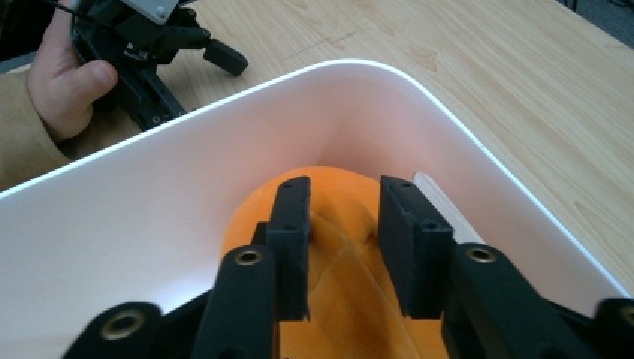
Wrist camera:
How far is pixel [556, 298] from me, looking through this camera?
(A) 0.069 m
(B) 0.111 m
(B)
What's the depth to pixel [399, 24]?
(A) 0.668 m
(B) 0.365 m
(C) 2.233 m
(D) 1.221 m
(B)
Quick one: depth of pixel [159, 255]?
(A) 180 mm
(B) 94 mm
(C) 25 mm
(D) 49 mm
(A)
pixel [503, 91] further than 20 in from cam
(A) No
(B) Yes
(A)
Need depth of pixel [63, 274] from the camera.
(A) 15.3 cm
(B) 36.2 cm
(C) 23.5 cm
(A)
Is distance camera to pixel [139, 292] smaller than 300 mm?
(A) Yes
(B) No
(A)
